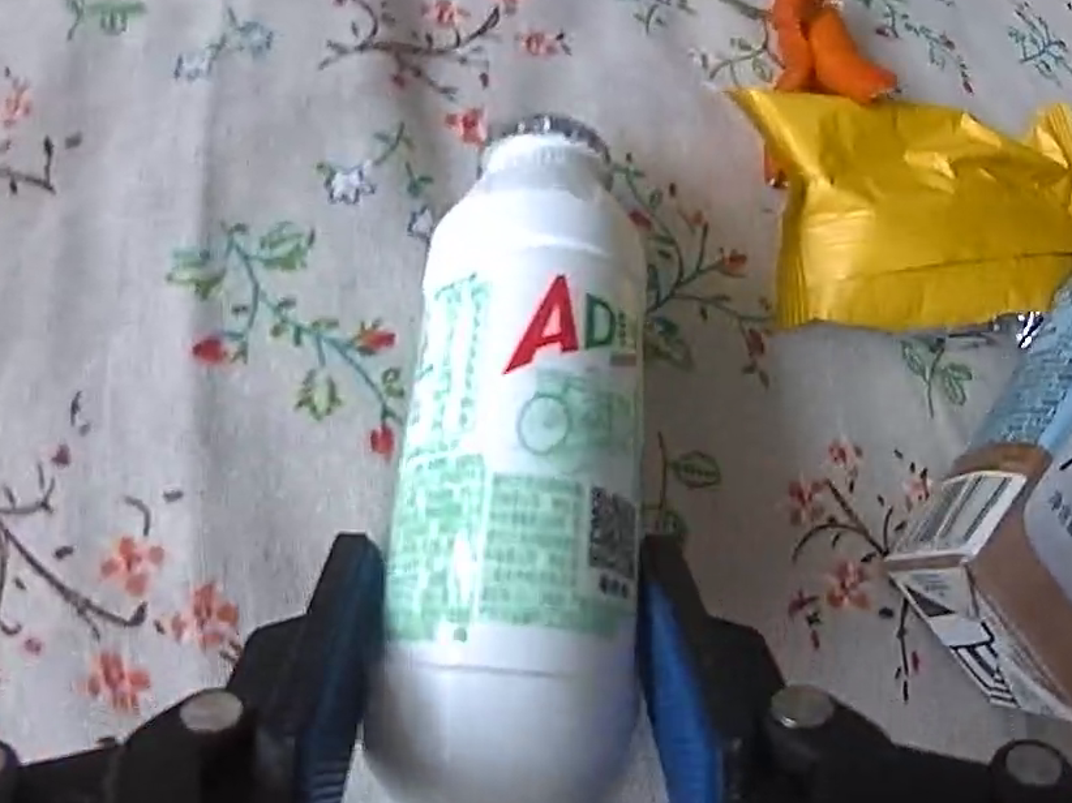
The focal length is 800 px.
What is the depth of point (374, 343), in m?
0.14
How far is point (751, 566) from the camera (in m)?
0.14
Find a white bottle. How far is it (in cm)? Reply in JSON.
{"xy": [500, 713], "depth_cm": 8.8}
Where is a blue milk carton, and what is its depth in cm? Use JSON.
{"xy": [1036, 561], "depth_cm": 11.7}
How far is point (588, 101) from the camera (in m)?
0.18
